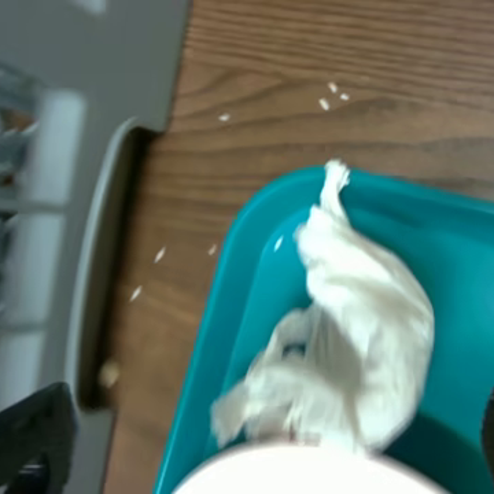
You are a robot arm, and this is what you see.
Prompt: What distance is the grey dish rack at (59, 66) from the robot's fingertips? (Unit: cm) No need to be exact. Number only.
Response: 16

